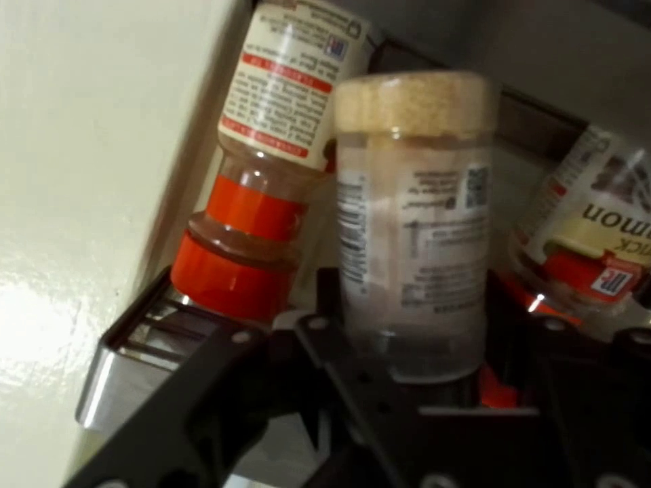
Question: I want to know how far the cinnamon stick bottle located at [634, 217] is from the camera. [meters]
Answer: 0.156 meters

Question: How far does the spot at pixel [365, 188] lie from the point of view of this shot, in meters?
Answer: 0.126 meters

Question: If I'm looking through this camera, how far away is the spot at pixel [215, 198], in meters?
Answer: 0.167 meters

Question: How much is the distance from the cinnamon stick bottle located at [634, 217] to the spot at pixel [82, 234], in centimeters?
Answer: 18.9 centimeters

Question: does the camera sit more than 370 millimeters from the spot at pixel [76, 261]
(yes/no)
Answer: no

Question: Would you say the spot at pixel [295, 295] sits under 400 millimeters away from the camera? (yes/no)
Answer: yes

